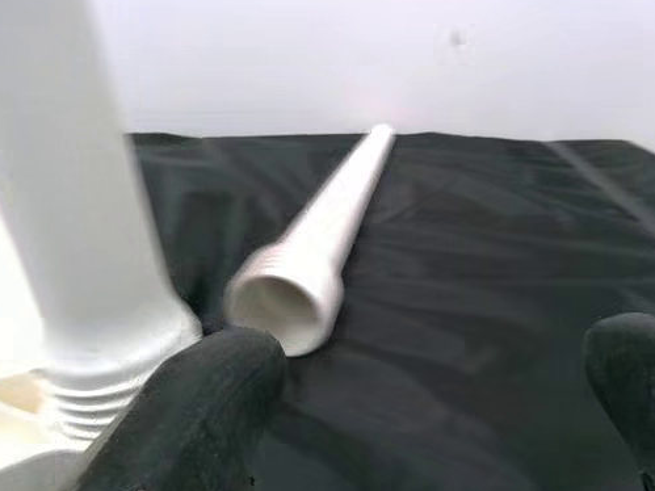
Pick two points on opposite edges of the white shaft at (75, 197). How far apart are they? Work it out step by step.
Real size ≈ 3.7 cm
Edges: (4, 219), (139, 178)
Size in pixels = √((139 − 4)² + (219 − 178)²) = 141 px
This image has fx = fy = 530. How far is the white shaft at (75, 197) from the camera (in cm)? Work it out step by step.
Distance from the camera = focal length × real size ÷ size in pixels = 530 × 3.7 ÷ 141 = 13.9 cm
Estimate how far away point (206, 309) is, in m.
0.268
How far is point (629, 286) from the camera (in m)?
0.317
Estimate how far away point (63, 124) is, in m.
0.135
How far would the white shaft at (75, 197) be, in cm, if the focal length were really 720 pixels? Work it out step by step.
Distance from the camera = focal length × real size ÷ size in pixels = 720 × 3.7 ÷ 141 = 18.9 cm
